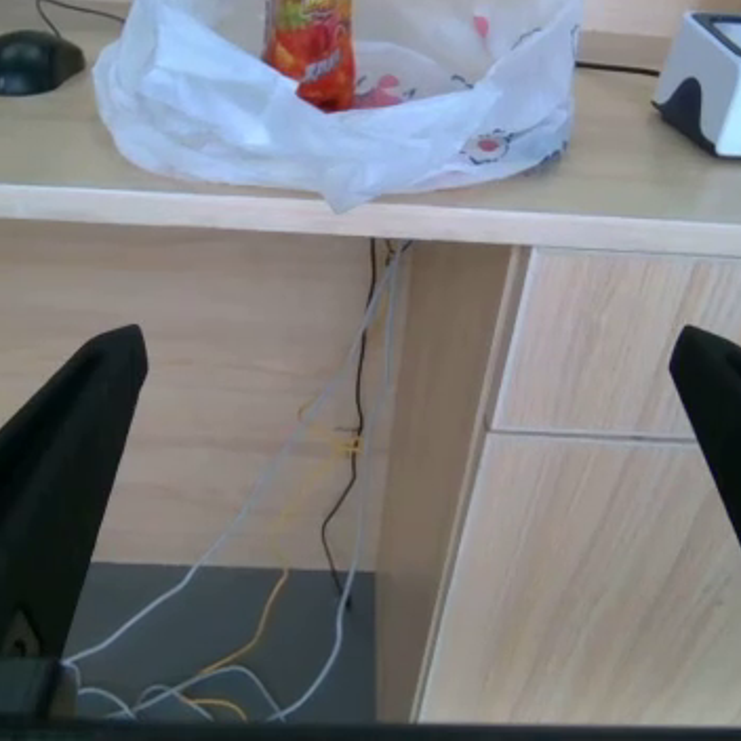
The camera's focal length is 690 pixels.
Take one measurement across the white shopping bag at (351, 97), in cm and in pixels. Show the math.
Actual span ≈ 28.7 cm
Opposite edges: (97, 97), (569, 97)
Span in pixels = 569 - 97 = 472 px
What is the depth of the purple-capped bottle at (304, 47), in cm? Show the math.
Actual span ≈ 5.6 cm
Opposite edges: (266, 47), (352, 47)
Span in pixels = 352 - 266 = 86 px
Depth = focal length · actual span / span in pixels = 690 · 5.6 / 86 = 44.9 cm
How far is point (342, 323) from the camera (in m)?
0.967
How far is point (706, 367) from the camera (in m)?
0.122
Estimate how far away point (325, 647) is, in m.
1.194
